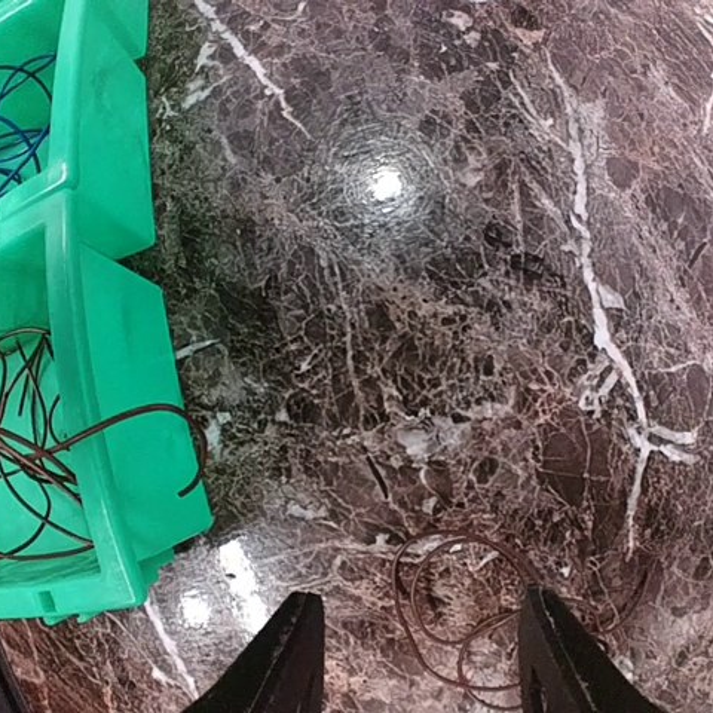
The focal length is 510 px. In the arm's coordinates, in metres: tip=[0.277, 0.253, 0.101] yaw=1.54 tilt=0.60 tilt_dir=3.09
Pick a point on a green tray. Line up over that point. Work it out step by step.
Green tray: pixel (109, 373)
Spot straight below the gripper: (419, 532)
Offset right in the image ≈ -0.092 m
Offset up in the image ≈ 0.053 m
Image right, in the arm's axes = (cos(yaw), sin(yaw)) = (cos(1.54), sin(1.54)) = (0.031, 1.000)
Image up, in the arm's axes = (-sin(yaw), cos(yaw)) = (-1.000, 0.031)
Move = offset right * image right + offset up * image up = -0.092 * (0.031, 1.000) + 0.053 * (-1.000, 0.031) = (-0.056, -0.090) m
Target = tip + move = (0.277, 0.253) + (-0.056, -0.090) = (0.221, 0.163) m
Distance to move = sqrt((-0.056)^2 + (-0.090)^2) = 0.106 m
Already lined up (within 0.02 m)? 0.106 >= 0.02, so no
